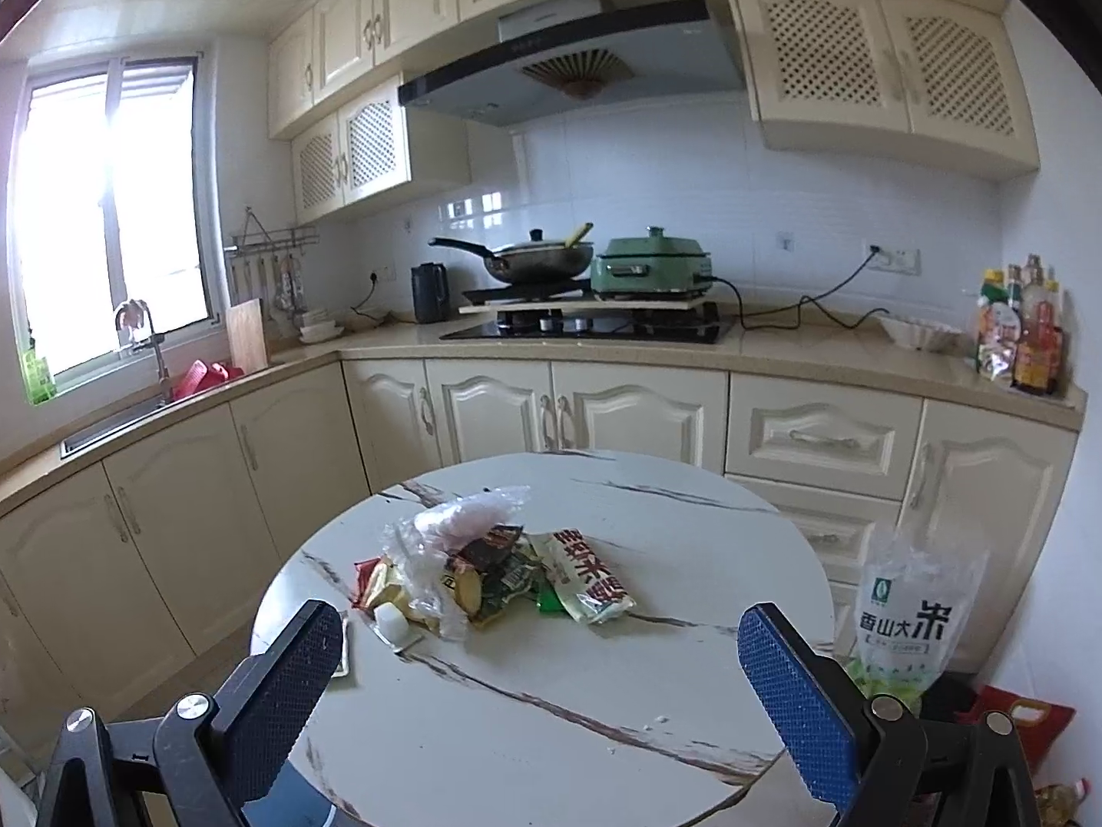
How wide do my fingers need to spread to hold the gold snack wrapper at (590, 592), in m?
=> about 0.051 meters
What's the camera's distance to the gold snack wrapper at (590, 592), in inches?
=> about 15.8 inches
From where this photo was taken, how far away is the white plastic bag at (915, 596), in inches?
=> about 29.0 inches
